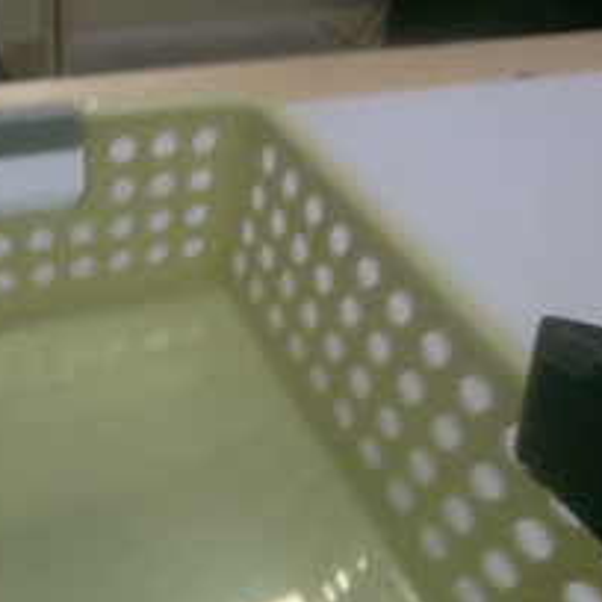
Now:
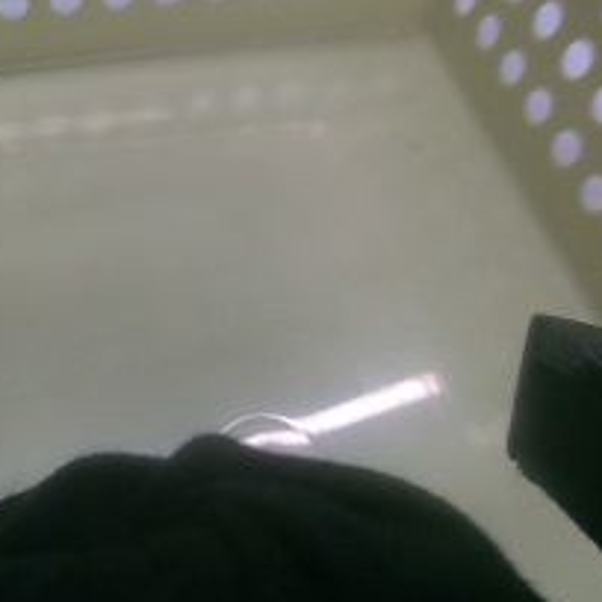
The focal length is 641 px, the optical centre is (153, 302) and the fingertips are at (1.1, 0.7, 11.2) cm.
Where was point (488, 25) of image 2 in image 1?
[255, 285]
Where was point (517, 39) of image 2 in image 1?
[274, 297]
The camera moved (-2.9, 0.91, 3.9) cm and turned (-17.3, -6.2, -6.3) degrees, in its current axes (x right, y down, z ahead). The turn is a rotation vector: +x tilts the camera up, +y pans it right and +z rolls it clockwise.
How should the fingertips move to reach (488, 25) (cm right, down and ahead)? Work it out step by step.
Match in image 1: (255, 285)
Lens distortion: small
Corrected for the turn = (255, 285) rotated by (17.3, 6.2, 6.3) degrees = (348, 97)
Parallax in x = 348 − 488 = -140 px
Pixels from centre = 348 − 153 = 195 px
Depth = (focal length × move right − pixels from centre × move ahead) / parallax = (641 × (-2.9) − 195 × 3.9) / (-140) = (-1858.9 − 760.5) / (-140) = -2619.4 / (-140) = 18.7 cm
Right of the camera ≈ 9.9 cm
Down from the camera ≈ -8.2 cm
Offset = (right, down, depth) − fingertips = (9.9, -8.2, 18.7) − (1.1, 0.7, 11.2) = (8.8, -8.9, 7.5) cm
Between the fingers? no
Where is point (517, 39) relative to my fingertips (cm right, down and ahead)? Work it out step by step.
Match in image 1: (274, 297)
Lens distortion: small
Corrected for the turn = (274, 297) rotated by (17.3, 6.2, 6.3) degrees = (367, 113)
Parallax in x = 367 − 517 = -150 px
Pixels from centre = 367 − 153 = 214 px
Depth = (focal length × move right − pixels from centre × move ahead) / parallax = (641 × (-2.9) − 214 × 3.9) / (-150) = (-1858.9 − 834.6) / (-150) = -2693.5 / (-150) = 18.0 cm
Right of the camera = (x − centre x) × depth / focal length = (517 − 153) × 18.0 / 641 = 10.2 cm
Down from the camera = (y − centre y) × depth / focal length = (39 − 302) × 18.0 / 641 = -7.4 cm
Offset = (right, down, depth) − fingertips = (10.2, -7.4, 18.0) − (1.1, 0.7, 11.2) = (9.1, -8.1, 6.8) cm
Between the fingers? no
